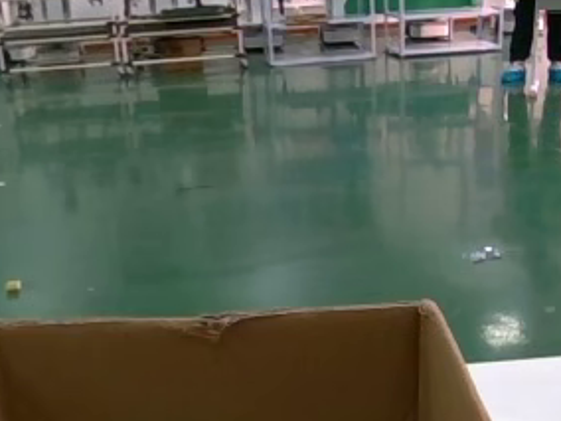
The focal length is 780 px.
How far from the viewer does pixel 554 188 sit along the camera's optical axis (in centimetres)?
333.0

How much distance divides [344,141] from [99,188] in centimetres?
132.3

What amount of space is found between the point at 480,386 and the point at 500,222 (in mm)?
2496

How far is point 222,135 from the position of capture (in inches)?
172.40

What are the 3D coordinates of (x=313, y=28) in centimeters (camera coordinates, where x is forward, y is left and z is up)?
(655.5, -27.1, 153.2)

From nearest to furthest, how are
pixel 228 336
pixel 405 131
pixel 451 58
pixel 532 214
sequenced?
1. pixel 228 336
2. pixel 532 214
3. pixel 405 131
4. pixel 451 58

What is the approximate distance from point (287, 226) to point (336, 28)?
12.382ft

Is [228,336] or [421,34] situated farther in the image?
[421,34]

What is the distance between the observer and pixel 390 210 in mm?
3168

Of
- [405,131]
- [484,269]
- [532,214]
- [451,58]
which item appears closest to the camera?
[484,269]

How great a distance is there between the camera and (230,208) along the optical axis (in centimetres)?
327.8

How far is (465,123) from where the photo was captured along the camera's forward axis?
435.1 centimetres

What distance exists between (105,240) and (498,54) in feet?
13.795

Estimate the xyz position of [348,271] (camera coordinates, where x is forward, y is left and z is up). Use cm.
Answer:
(268.0, -23.2, -21.0)

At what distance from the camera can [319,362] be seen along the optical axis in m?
0.404

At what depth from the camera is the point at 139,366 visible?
1.324 feet

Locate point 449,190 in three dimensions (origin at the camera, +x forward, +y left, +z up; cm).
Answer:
(335.6, -72.1, 8.5)

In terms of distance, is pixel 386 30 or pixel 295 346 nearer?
pixel 295 346

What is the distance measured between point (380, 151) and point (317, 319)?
360.2 centimetres

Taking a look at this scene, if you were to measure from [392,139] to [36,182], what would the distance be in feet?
6.013

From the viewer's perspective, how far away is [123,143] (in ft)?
14.094

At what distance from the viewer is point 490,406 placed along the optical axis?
22.55 inches

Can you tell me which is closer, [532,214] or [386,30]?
[532,214]
